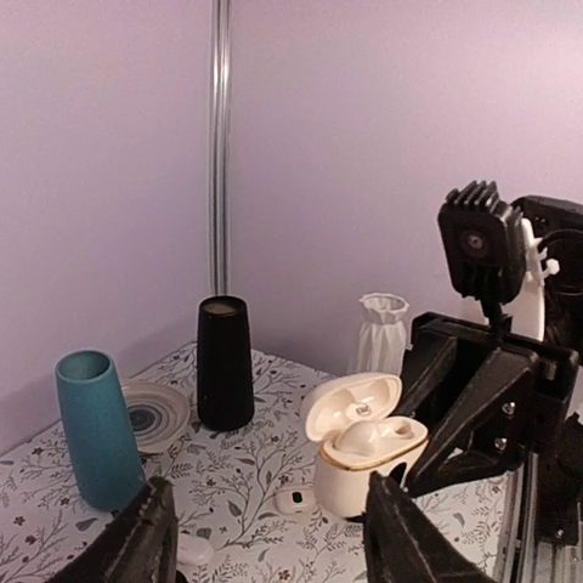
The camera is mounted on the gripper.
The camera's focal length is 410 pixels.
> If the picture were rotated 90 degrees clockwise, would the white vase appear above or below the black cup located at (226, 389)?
Below
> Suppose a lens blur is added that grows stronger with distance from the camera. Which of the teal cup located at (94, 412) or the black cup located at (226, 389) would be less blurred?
The teal cup
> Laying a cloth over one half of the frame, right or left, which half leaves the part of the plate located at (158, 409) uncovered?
Right
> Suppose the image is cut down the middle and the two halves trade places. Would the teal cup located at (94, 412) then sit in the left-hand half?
No
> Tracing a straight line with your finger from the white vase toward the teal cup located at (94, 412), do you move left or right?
Left
